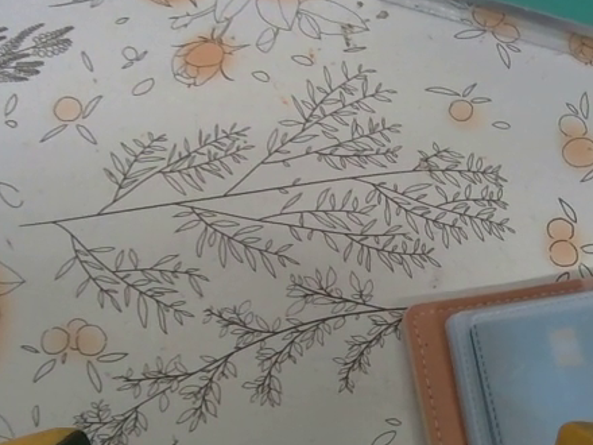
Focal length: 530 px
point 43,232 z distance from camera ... 16.8cm
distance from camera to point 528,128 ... 18.2cm
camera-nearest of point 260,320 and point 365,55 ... Point 260,320
